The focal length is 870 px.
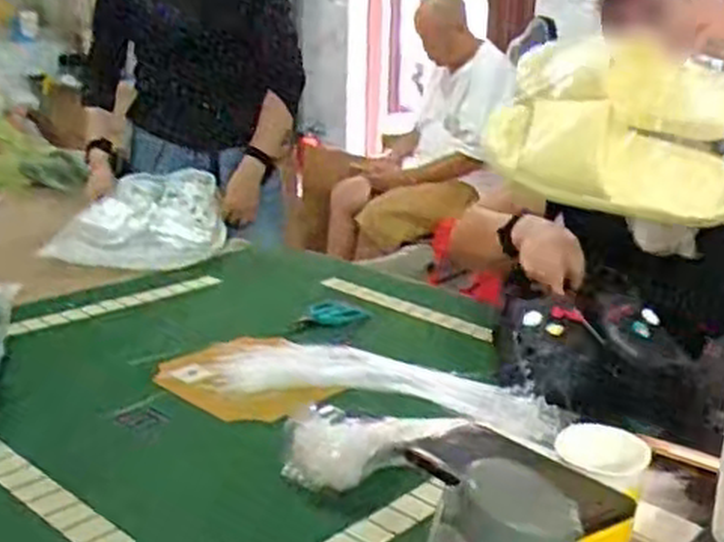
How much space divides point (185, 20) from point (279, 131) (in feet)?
0.94

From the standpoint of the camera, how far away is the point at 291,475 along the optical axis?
32.89 inches

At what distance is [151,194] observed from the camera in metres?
1.70

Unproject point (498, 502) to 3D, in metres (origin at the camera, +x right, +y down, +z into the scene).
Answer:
(0.068, 0.116, 0.432)

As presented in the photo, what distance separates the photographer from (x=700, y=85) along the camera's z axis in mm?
910

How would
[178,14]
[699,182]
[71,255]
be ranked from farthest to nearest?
[178,14] > [71,255] > [699,182]

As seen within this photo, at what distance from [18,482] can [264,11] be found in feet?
4.18

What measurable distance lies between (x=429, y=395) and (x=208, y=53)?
106.8 cm

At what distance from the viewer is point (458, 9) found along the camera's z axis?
2.69 meters

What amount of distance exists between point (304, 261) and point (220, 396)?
79.9 cm

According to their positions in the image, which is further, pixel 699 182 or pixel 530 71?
pixel 530 71

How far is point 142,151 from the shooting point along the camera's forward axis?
180.8 cm

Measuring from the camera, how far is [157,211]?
167.5 cm

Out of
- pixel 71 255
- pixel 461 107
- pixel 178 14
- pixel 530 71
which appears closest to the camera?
pixel 530 71

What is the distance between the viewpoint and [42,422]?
122.6 cm

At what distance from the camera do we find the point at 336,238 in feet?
9.41

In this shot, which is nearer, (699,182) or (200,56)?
(699,182)

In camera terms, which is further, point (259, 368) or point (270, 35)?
point (270, 35)

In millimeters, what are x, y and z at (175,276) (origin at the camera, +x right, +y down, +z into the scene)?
(-302, 9, 1406)

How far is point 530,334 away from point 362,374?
21.2cm

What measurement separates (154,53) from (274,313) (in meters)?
0.60

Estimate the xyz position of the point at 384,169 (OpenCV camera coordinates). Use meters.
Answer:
(0.075, -0.338, 2.903)

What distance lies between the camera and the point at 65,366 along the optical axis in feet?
3.93
